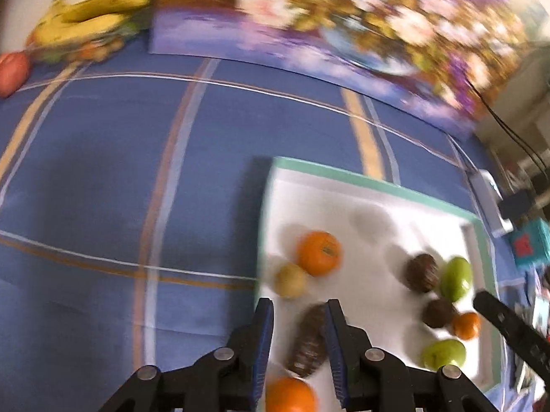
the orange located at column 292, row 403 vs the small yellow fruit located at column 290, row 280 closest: The orange.
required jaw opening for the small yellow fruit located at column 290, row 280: 2.4 centimeters.
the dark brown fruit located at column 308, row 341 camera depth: 15.8 centimeters.
